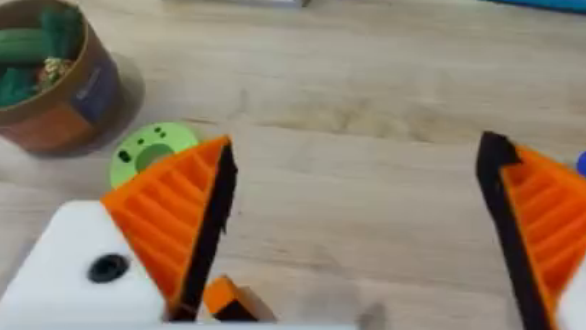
- Depth estimate for the point at (331,43), please.
1: 56.9 cm
2: 30.7 cm
3: 105.4 cm
- 1
- Depth estimate for the point at (544,72), please.
1: 23.1 cm
2: 50.7 cm
- 2
- Depth estimate for the point at (448,95), please.
1: 26.4 cm
2: 13.6 cm
3: 100.1 cm
4: 51.4 cm
- 4
